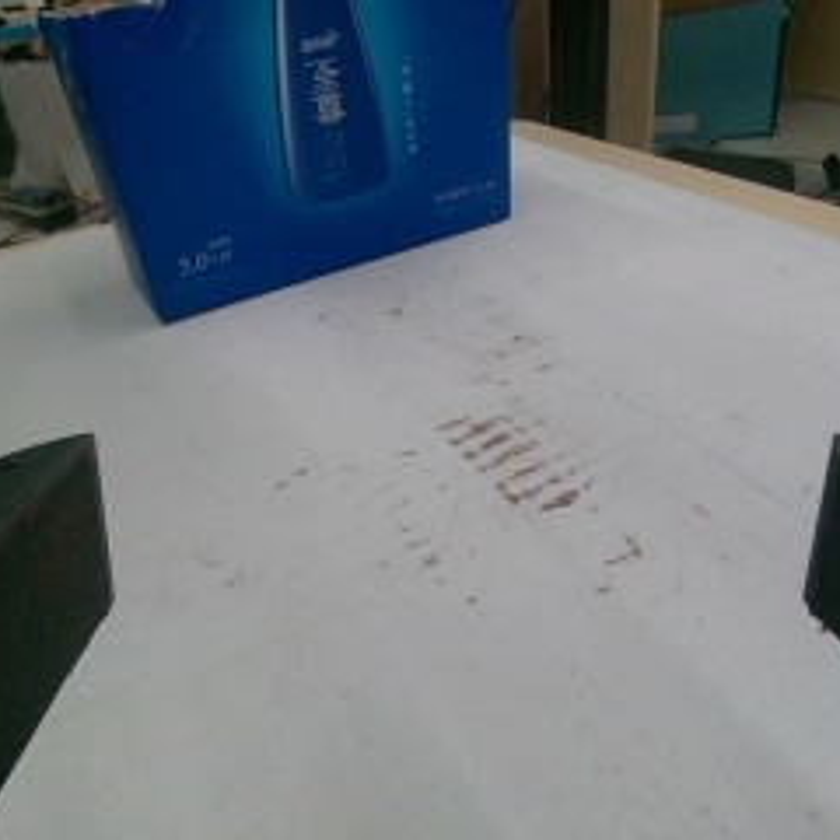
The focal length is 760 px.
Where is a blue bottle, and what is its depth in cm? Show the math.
Position in the image: (334, 141)
Edges: (280, 104), (377, 90)
Span in the image = √((377 − 280)² + (104 − 90)²) = 98 px
Physical span ≈ 5.7 cm
Depth = focal length × physical span / span in the image = 760 × 5.7 / 98 = 44.2 cm
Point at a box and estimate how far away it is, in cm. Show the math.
Position in the image: (292, 120)
Edges: (96, 165), (505, 143)
Span in the image = √((505 − 96)² + (165 − 143)²) = 410 px
Physical span ≈ 24.9 cm
Depth = focal length × physical span / span in the image = 760 × 24.9 / 410 = 46.2 cm
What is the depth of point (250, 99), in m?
0.408
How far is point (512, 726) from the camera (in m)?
0.204
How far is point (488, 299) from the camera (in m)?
0.423
